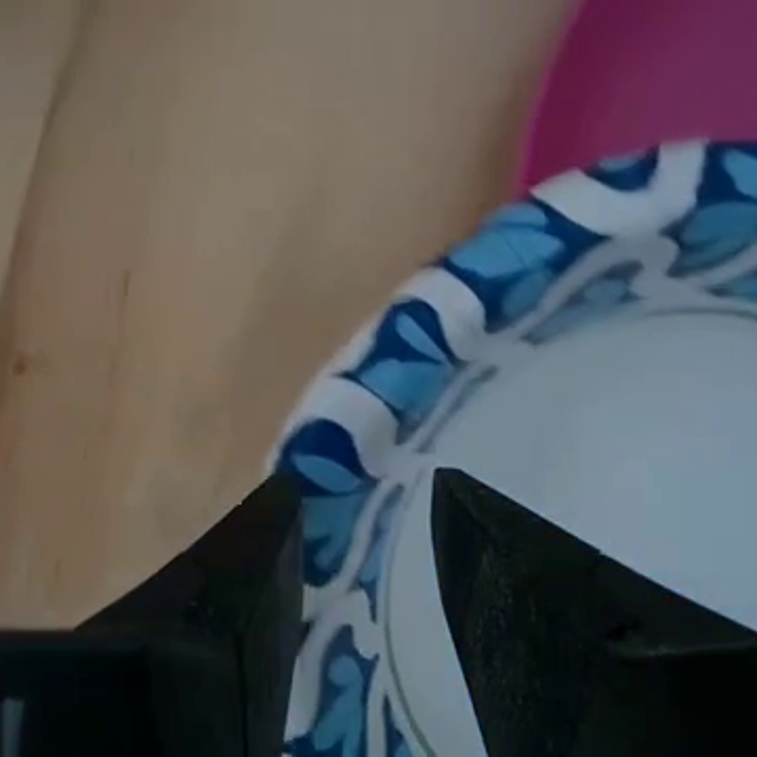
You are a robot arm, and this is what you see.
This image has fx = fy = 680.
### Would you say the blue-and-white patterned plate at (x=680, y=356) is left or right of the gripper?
right

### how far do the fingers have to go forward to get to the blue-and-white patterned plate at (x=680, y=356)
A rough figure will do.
5 cm

